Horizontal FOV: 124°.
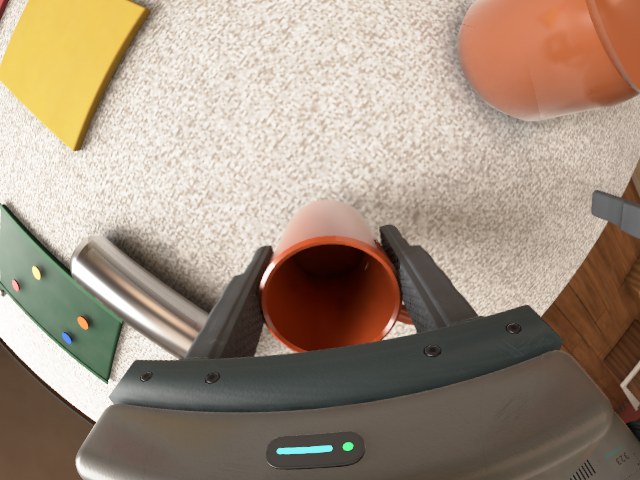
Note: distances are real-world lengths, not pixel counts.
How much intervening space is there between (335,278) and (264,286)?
0.366ft

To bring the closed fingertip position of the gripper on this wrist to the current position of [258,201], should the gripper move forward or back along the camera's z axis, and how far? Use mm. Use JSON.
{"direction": "forward", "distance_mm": 73}

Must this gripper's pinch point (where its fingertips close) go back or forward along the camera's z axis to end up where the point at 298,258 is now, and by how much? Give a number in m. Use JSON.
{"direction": "forward", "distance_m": 0.036}

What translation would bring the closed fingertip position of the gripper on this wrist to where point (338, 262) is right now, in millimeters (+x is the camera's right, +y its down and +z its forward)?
(10, 11, 37)

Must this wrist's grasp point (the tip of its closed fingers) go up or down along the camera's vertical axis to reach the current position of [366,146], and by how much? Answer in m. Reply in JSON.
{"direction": "up", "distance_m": 0.094}

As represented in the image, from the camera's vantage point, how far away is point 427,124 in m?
0.253

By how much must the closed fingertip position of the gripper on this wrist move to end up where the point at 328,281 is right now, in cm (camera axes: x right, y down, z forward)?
(0.2, 2.7, 3.8)

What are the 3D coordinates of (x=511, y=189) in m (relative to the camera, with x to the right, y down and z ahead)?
(0.207, -0.055, 0.271)

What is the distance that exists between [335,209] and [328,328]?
0.257 feet

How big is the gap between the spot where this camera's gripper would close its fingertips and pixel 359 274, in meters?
0.040

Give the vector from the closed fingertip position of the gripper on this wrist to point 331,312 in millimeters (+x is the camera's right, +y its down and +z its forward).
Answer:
(2, 43, -5)

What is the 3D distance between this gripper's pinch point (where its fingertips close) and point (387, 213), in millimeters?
102

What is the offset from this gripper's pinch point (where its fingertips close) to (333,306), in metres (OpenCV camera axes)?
(0.004, 0.040, 0.002)

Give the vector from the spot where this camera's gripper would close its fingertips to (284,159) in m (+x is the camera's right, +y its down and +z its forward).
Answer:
(-0.039, -0.083, 0.059)

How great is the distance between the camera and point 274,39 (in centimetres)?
22.9

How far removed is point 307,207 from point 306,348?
102 mm

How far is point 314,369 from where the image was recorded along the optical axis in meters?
0.070

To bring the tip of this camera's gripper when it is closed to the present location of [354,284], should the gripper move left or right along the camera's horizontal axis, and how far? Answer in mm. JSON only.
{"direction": "right", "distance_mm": 21}

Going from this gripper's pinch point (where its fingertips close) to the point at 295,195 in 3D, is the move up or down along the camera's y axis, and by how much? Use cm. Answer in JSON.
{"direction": "up", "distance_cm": 5.0}

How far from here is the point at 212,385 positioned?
6.8 cm
